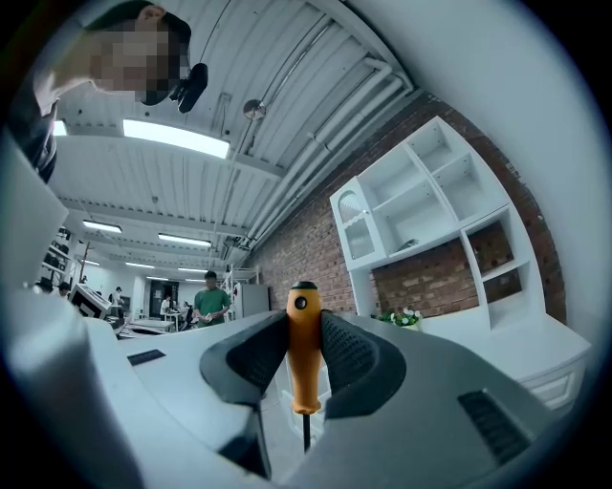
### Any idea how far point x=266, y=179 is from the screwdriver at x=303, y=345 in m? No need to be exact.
2.3

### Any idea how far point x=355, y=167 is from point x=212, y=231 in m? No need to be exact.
2.9

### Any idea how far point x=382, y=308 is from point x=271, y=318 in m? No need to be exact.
1.2

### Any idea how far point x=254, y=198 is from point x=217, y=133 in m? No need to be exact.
1.2

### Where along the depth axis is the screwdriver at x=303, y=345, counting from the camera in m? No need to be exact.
0.1

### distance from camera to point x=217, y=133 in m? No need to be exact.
1.3

